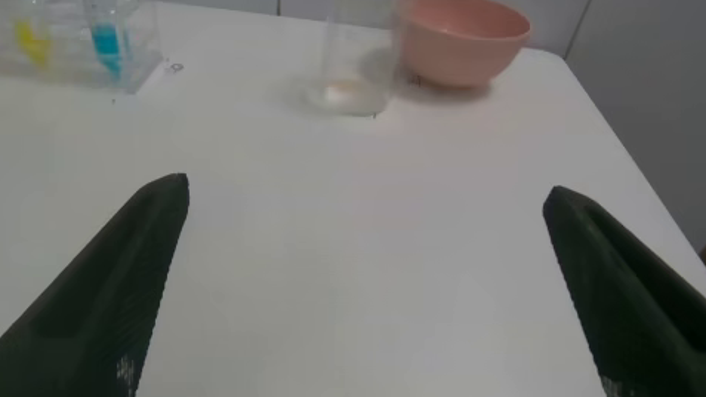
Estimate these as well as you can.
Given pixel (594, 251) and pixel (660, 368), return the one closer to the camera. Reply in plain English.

Pixel (660, 368) is the nearer one.

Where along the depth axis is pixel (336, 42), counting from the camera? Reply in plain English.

It's roughly 45.2 cm from the lens.

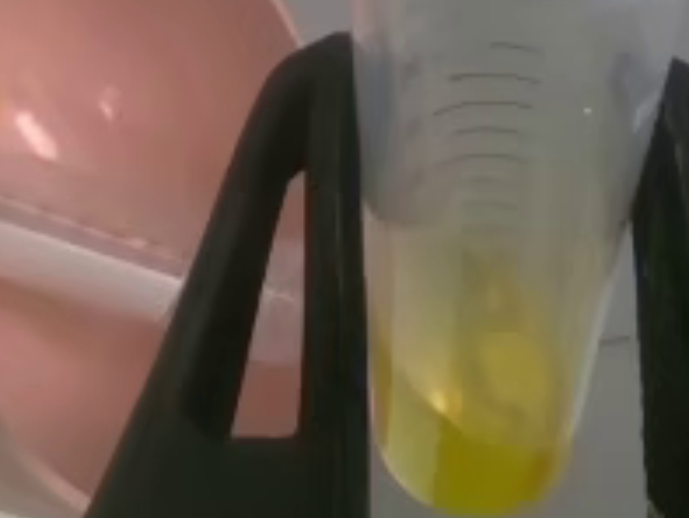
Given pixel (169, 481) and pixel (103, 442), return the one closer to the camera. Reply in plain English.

Pixel (169, 481) is the nearer one.

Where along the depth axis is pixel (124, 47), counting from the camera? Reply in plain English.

It's roughly 29.1 cm from the lens.

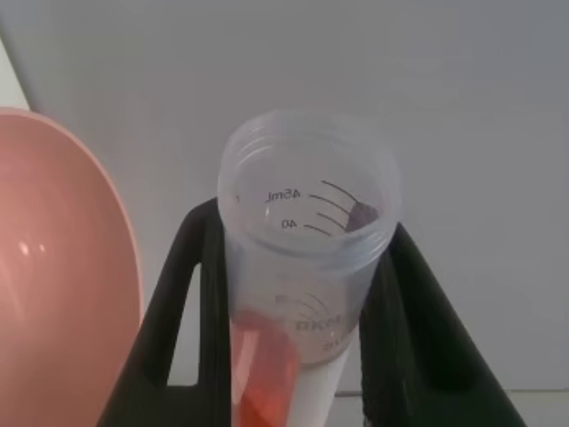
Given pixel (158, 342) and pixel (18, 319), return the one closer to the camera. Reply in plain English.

Pixel (158, 342) is the nearer one.

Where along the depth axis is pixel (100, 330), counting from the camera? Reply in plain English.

It's roughly 26.4 cm from the lens.

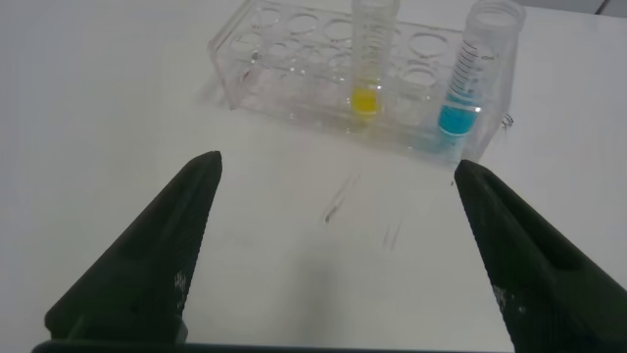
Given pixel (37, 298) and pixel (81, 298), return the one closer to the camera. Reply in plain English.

Pixel (81, 298) is the nearer one.

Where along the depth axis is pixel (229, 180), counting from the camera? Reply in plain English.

It's roughly 28.8 cm from the lens.

